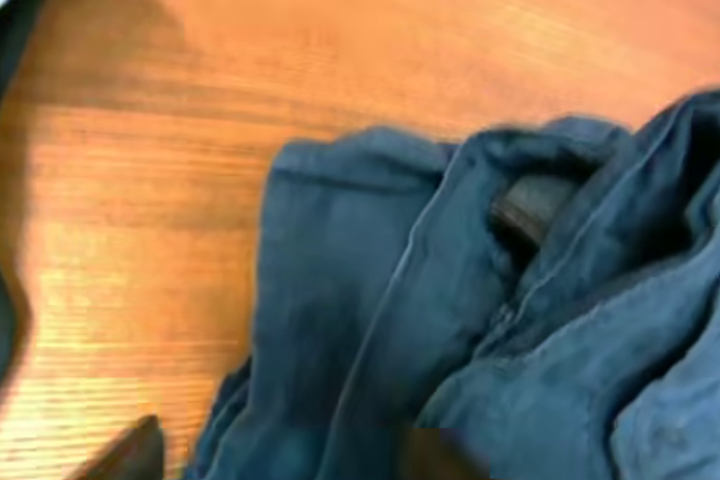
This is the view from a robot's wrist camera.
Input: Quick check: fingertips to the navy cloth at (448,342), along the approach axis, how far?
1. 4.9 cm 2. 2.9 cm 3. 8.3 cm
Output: 3
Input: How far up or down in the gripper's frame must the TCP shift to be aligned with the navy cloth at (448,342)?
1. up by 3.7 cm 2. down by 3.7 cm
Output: 2
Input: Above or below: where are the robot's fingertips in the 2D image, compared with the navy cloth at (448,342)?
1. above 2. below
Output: 2
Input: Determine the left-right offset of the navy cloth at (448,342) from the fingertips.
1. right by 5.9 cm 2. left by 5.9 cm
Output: 1
